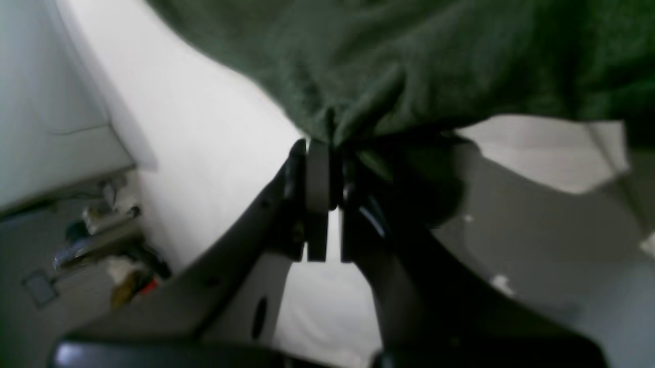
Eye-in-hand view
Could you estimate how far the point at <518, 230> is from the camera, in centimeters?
Maybe 13.3 centimeters.
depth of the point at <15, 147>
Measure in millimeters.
Maybe 481 millimeters.
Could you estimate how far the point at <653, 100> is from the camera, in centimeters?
8.1 centimeters.
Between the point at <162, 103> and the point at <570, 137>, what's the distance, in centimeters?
Around 39.7 centimeters, point to point.
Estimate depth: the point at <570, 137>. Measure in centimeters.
10.6 centimeters or so.
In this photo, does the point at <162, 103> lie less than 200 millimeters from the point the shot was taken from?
No
